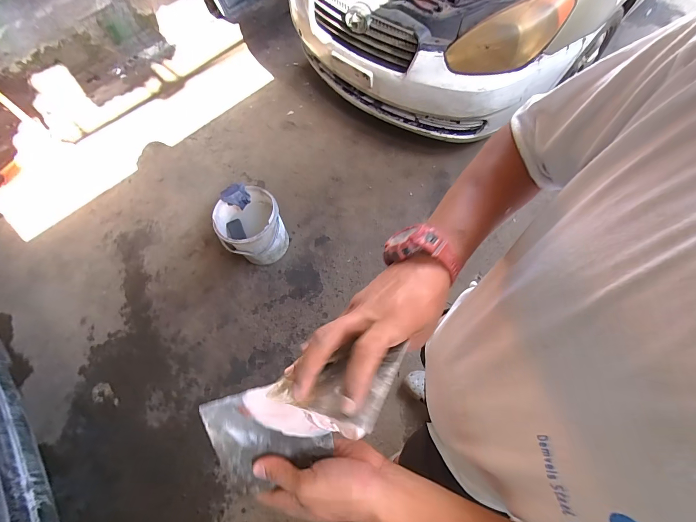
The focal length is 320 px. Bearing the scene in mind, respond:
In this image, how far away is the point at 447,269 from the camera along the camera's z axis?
326mm

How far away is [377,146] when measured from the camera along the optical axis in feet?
6.513

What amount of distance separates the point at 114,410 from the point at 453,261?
1.714 m

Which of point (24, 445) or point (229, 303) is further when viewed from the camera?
point (229, 303)

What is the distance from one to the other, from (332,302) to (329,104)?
4.475 feet

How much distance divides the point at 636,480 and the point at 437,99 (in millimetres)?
1547

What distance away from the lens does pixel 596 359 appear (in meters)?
0.213

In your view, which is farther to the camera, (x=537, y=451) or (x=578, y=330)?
(x=537, y=451)

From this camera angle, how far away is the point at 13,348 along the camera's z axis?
1.605m

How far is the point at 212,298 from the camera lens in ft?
5.404

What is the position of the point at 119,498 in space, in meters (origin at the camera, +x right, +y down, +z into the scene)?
(-0.922, 0.959, 1.296)

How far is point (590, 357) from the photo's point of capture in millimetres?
217

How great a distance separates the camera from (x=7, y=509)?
81.0 centimetres

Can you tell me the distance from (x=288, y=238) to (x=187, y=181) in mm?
820

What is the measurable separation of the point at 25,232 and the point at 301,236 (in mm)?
1629

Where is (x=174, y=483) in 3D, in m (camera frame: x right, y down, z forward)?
(-0.713, 0.912, 1.317)

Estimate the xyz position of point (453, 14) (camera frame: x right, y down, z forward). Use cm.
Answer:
(43.6, -101.5, 132.2)

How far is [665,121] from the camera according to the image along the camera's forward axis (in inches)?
8.40

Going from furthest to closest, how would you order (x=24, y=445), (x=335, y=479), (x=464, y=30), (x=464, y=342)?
1. (x=464, y=30)
2. (x=24, y=445)
3. (x=464, y=342)
4. (x=335, y=479)

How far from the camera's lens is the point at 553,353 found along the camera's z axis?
0.247 m

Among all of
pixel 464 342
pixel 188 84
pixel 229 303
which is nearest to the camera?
pixel 464 342

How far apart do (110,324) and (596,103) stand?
198.5 cm

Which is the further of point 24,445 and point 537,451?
point 24,445
